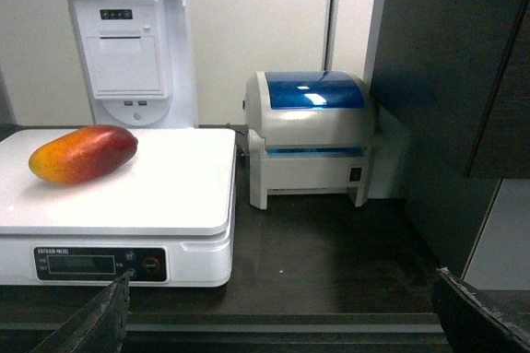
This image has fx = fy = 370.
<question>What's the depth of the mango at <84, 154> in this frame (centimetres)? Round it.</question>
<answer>40 cm</answer>
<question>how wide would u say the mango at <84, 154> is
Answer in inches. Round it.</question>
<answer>2 in</answer>
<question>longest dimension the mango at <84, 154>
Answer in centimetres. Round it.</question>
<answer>12 cm</answer>
